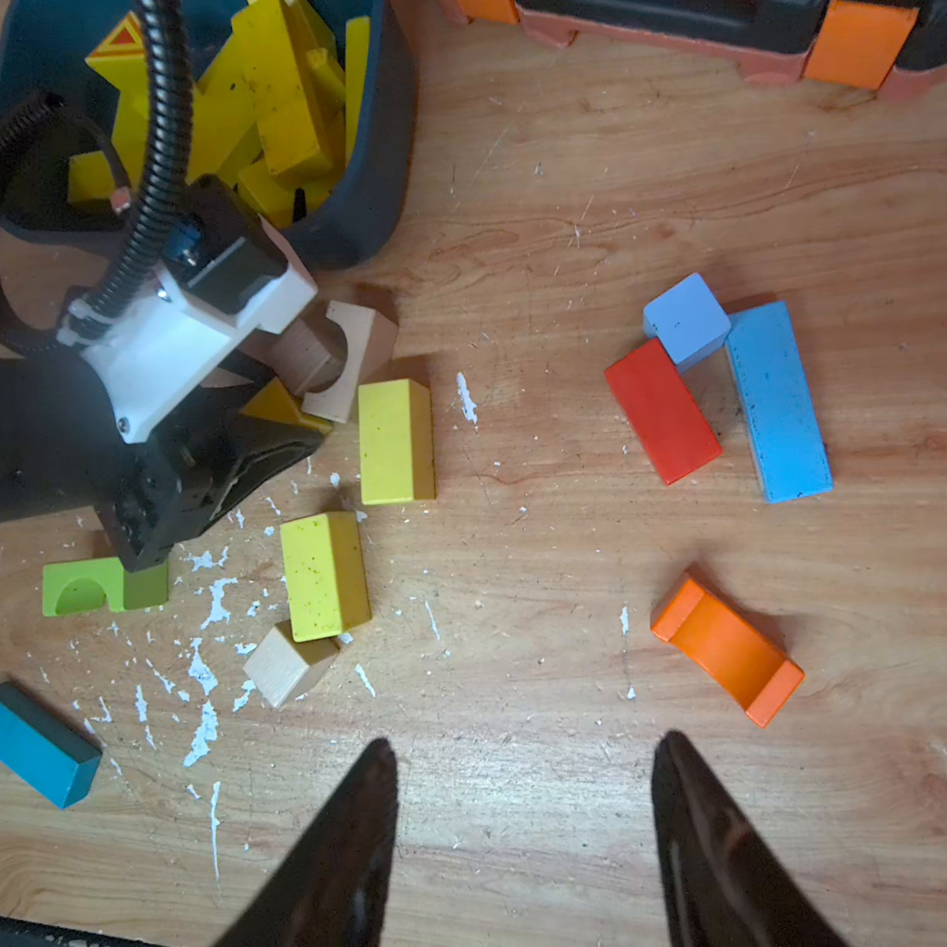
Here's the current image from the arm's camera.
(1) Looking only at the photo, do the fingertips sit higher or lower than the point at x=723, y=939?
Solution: higher
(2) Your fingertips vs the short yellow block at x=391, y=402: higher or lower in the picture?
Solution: lower
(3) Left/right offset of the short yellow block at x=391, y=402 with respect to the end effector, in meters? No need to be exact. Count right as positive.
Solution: -0.08
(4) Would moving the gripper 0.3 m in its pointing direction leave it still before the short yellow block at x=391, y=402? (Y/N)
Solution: N
